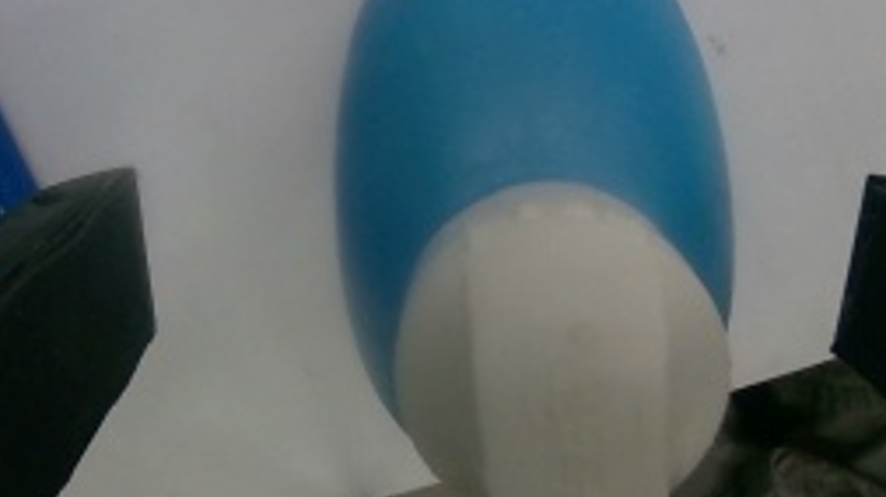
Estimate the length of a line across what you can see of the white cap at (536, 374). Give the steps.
Actual span ≈ 3.0 cm
Edges: (397, 374), (726, 374)
Span in pixels = 726 − 397 = 329 px
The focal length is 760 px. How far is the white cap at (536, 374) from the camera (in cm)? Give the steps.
Depth = focal length × actual span ÷ span in pixels = 760 × 3.0 ÷ 329 = 6.9 cm
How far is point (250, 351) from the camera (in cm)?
28.4
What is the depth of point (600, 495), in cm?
6.5
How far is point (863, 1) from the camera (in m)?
0.244
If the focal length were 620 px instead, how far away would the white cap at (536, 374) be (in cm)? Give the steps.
Depth = focal length × actual span ÷ span in pixels = 620 × 3.0 ÷ 329 = 5.7 cm
